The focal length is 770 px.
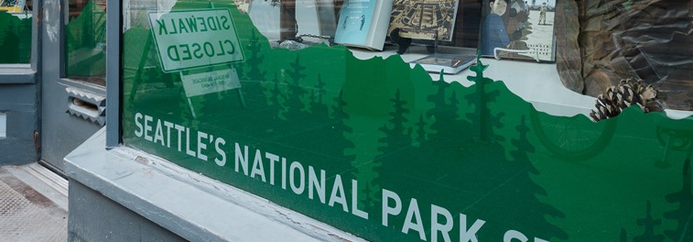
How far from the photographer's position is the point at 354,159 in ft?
6.15

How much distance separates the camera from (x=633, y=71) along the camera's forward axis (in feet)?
4.37

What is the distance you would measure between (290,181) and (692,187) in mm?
1144

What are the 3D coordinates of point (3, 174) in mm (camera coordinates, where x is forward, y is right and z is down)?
(6363, -2736, 431)

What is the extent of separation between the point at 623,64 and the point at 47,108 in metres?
5.80

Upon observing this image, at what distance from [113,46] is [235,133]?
32.2 inches

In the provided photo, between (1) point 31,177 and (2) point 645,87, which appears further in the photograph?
(1) point 31,177

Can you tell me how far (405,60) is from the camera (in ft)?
5.82

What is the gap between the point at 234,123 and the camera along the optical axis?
91.4 inches

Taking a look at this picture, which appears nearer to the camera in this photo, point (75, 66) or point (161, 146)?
point (161, 146)

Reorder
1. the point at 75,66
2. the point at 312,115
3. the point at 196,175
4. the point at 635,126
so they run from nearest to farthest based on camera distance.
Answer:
the point at 635,126 → the point at 312,115 → the point at 196,175 → the point at 75,66

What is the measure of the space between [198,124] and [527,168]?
1333 millimetres

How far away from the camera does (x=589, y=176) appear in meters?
1.34

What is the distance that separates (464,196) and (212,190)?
1024 mm

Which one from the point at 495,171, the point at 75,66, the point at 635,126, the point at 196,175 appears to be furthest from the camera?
the point at 75,66

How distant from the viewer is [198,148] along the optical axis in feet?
8.22

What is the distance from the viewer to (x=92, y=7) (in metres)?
5.79

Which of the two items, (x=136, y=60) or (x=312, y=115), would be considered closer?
(x=312, y=115)

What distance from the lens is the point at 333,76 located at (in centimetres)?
197

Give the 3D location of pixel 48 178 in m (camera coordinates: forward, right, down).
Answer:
(6.19, -2.31, 0.45)

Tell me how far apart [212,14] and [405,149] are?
996mm

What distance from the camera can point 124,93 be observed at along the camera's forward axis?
115 inches

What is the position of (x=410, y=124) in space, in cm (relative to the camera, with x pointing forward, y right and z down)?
(171, 14, 1)
